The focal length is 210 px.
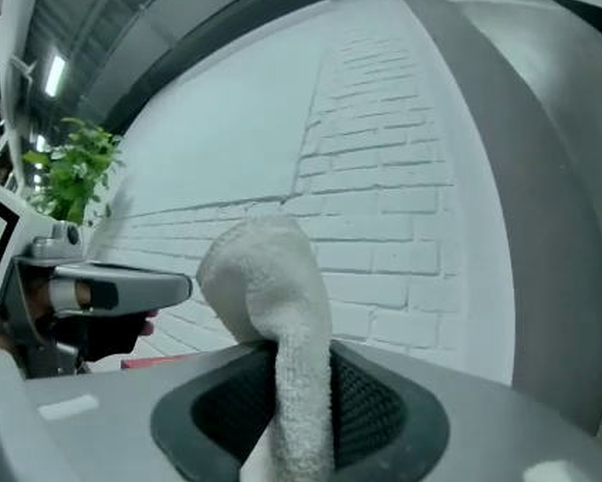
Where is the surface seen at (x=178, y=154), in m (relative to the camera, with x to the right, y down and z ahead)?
(-0.650, -0.452, 0.994)

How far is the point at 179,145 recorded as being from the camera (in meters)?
1.035

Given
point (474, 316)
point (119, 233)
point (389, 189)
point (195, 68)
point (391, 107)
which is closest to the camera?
point (474, 316)

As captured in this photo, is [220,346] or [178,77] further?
[178,77]

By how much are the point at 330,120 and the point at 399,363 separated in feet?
2.206

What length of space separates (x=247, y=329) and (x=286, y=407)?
41 mm

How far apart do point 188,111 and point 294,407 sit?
167.4 centimetres

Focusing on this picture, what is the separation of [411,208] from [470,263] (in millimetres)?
158

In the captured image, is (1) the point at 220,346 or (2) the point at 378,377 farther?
(1) the point at 220,346

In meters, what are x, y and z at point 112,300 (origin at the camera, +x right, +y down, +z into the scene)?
(-0.130, 0.042, 0.119)

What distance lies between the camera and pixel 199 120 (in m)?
1.053

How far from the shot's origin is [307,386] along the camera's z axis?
3.09 inches

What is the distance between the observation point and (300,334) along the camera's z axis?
0.274 feet

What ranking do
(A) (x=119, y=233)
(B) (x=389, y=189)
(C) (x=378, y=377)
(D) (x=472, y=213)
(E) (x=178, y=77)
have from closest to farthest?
(C) (x=378, y=377), (D) (x=472, y=213), (B) (x=389, y=189), (A) (x=119, y=233), (E) (x=178, y=77)

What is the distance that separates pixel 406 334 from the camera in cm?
33.1

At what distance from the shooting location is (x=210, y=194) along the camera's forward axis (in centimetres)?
71.5

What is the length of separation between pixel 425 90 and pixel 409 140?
214mm

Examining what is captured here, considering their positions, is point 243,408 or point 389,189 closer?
point 243,408

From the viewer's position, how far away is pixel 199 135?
955 millimetres

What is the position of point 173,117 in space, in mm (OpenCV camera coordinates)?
(-962, -919, 1337)

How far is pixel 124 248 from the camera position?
92.3 cm

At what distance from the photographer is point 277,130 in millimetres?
684

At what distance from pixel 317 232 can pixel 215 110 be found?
100.1cm
